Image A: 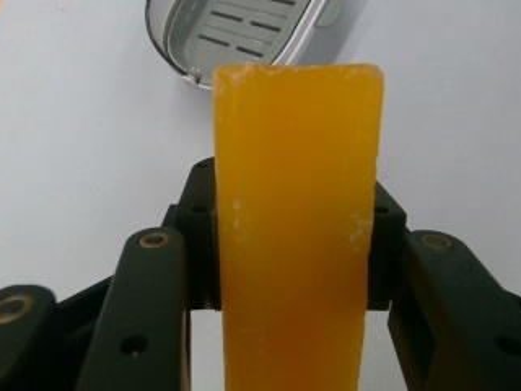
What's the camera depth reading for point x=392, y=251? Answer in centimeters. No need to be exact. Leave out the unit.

8

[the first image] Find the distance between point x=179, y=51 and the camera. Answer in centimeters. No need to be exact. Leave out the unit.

20

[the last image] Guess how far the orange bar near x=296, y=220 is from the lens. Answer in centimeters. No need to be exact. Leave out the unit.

7

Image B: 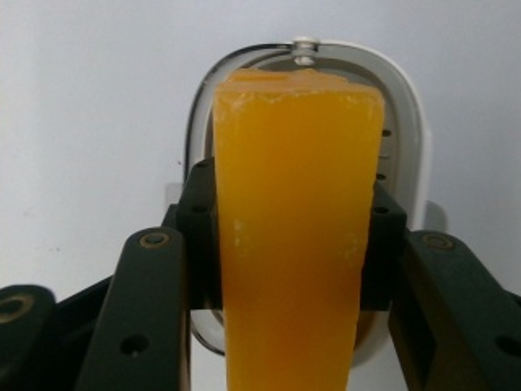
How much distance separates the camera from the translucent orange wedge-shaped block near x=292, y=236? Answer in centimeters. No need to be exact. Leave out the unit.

8

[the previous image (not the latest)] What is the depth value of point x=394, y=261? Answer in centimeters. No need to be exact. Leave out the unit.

8

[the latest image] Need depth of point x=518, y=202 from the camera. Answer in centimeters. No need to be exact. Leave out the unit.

16

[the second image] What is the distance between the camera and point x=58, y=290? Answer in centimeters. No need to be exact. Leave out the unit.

22

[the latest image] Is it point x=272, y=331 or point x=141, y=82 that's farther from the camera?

point x=141, y=82

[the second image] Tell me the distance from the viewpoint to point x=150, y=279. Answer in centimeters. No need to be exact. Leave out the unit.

7

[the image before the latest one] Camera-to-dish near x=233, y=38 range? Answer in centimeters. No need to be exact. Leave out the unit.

20

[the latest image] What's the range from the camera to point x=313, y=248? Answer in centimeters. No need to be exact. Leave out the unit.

8

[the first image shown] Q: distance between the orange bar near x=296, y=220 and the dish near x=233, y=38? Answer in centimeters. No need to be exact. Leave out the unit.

16

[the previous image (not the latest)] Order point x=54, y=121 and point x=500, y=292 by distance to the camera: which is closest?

point x=500, y=292

